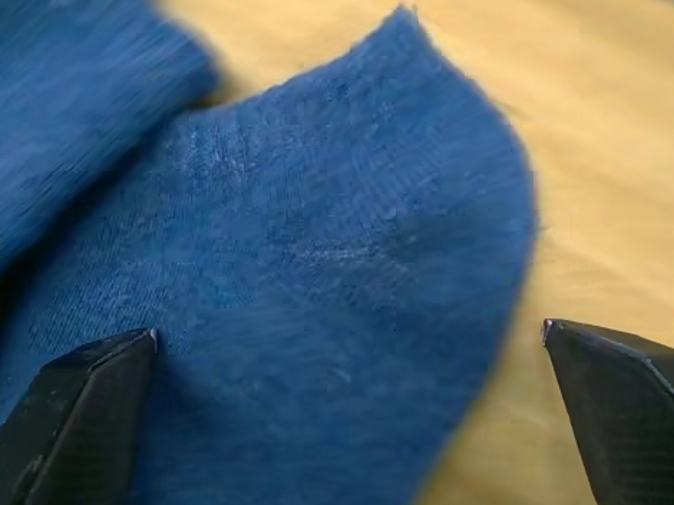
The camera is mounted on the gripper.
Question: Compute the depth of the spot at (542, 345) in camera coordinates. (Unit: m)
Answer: 0.11 m.

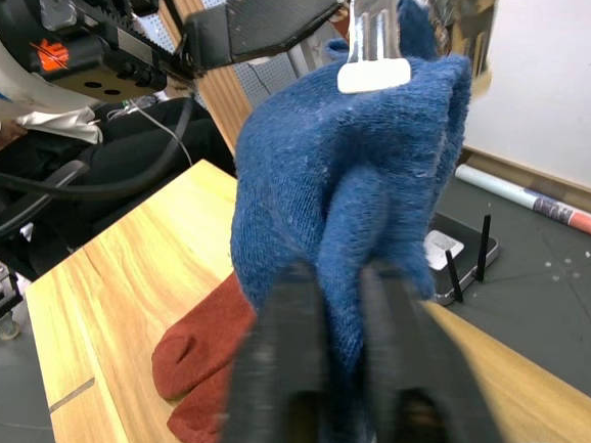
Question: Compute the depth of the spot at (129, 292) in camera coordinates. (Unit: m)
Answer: 0.43 m.

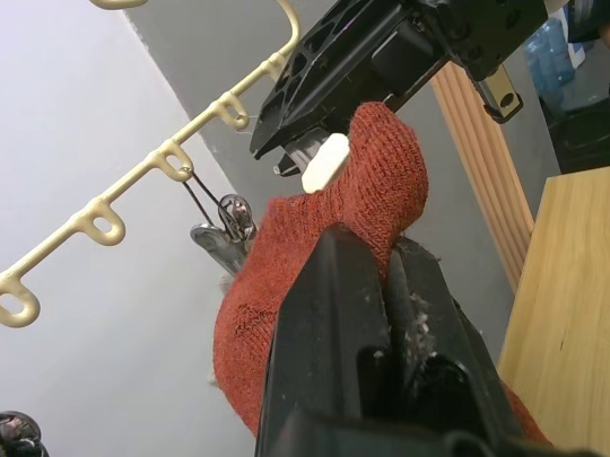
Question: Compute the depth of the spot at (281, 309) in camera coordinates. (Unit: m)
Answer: 0.07 m.

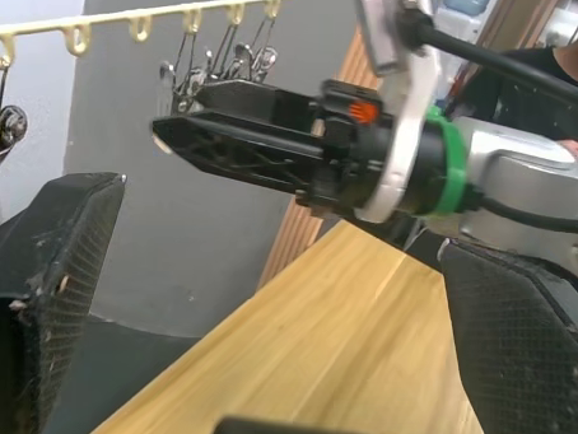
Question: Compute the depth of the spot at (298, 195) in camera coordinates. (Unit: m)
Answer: 0.23 m.

